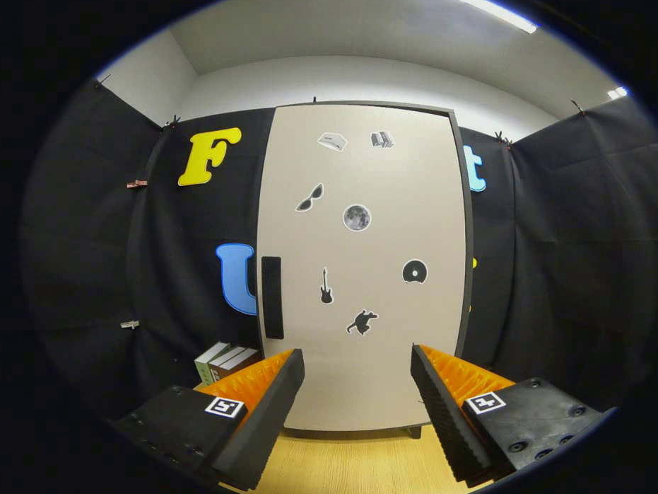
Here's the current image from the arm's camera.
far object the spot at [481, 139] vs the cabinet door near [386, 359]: the spot at [481, 139]
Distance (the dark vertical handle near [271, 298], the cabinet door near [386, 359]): 23.2 cm
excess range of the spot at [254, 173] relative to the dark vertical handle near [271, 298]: 59.6 cm
